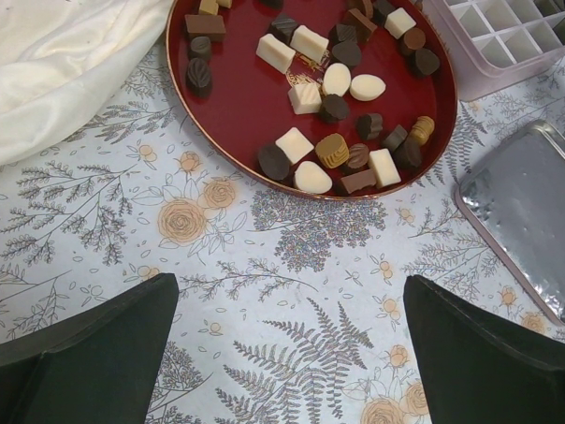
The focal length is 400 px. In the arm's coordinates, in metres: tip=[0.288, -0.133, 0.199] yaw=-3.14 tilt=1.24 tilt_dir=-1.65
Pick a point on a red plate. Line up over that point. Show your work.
Red plate: at (243, 117)
Spot straight below the gripper: (234, 333)
Gap right in the picture ≈ -0.004 m
Gap up in the picture ≈ 0.197 m
Picture right, in the arm's axes = (cos(yaw), sin(yaw)) = (cos(-3.14), sin(-3.14)) = (-1.000, -0.002)
Picture up, in the arm's axes = (-sin(yaw), cos(yaw)) = (0.002, -1.000)
Move = gap right × picture right + gap up × picture up = -0.004 × (-1.000, -0.002) + 0.197 × (0.002, -1.000) = (0.004, -0.197) m
New position = tip + move = (0.288, -0.133) + (0.004, -0.197) = (0.292, -0.330) m
Distance to move = √(0.004² + (-0.197)²) = 0.197 m
Already lined up (within 0.02 m)? 0.197 ≥ 0.02, so no
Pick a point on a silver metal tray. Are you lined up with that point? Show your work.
Silver metal tray: at (560, 229)
Spot straight below the gripper: (234, 333)
Gap right in the picture ≈ 0.352 m
Gap up in the picture ≈ 0.121 m
Picture right, in the arm's axes = (cos(yaw), sin(yaw)) = (cos(-3.14), sin(-3.14)) = (-1.000, -0.002)
Picture up, in the arm's axes = (-sin(yaw), cos(yaw)) = (0.002, -1.000)
Move = gap right × picture right + gap up × picture up = 0.352 × (-1.000, -0.002) + 0.121 × (0.002, -1.000) = (-0.352, -0.122) m
New position = tip + move = (0.288, -0.133) + (-0.352, -0.122) = (-0.064, -0.255) m
Distance to move = √((-0.352)² + (-0.122)²) = 0.373 m
Lined up (within 0.02 m)? 0.373 ≥ 0.02, so no
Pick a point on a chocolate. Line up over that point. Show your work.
Chocolate: at (199, 74)
Spot straight below the gripper: (234, 333)
Gap right in the picture ≈ -0.048 m
Gap up in the picture ≈ 0.225 m
Picture right, in the arm's axes = (cos(yaw), sin(yaw)) = (cos(-3.14), sin(-3.14)) = (-1.000, -0.002)
Picture up, in the arm's axes = (-sin(yaw), cos(yaw)) = (0.002, -1.000)
Move = gap right × picture right + gap up × picture up = -0.048 × (-1.000, -0.002) + 0.225 × (0.002, -1.000) = (0.048, -0.225) m
New position = tip + move = (0.288, -0.133) + (0.048, -0.225) = (0.336, -0.358) m
Distance to move = √(0.048² + (-0.225)²) = 0.230 m
Already lined up (within 0.02 m)? 0.230 ≥ 0.02, so no
